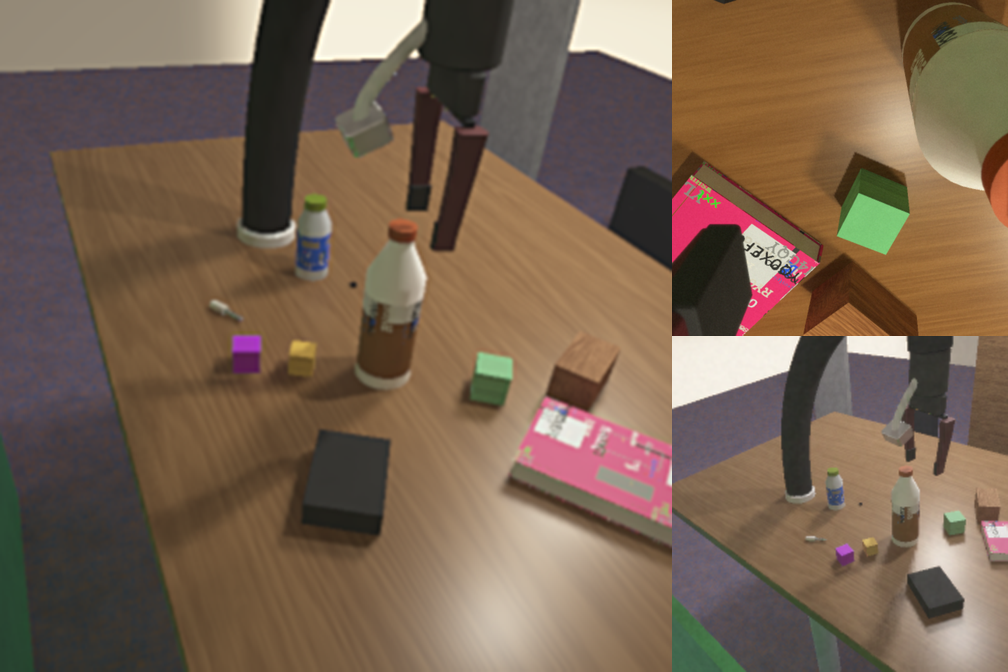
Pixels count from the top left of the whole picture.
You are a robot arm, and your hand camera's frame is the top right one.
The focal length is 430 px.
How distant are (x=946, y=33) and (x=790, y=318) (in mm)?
310

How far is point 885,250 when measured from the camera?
318 mm

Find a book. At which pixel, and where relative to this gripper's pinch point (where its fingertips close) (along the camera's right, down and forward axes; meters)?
(691, 212), offset (-0.122, 0.009, 0.228)

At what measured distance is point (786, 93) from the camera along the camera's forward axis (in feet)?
1.027

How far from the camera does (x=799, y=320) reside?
40.9 cm

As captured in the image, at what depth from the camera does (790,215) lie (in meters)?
0.359

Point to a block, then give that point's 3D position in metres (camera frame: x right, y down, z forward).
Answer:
(873, 211), at (0.024, 0.031, 0.304)

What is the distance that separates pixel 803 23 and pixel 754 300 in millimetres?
226

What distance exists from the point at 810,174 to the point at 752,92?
2.93 inches

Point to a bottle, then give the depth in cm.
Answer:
(994,113), 13.5 cm

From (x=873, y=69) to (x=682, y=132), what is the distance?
0.150 metres

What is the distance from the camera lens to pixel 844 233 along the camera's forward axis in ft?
1.031

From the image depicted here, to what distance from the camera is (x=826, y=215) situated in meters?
0.356

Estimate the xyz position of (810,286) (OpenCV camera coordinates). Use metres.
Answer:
(-0.026, 0.106, 0.390)

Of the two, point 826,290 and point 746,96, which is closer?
point 746,96

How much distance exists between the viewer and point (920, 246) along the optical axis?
361mm

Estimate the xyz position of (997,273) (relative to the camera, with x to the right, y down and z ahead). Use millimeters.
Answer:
(138, 93, 367)

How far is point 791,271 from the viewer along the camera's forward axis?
0.353 meters
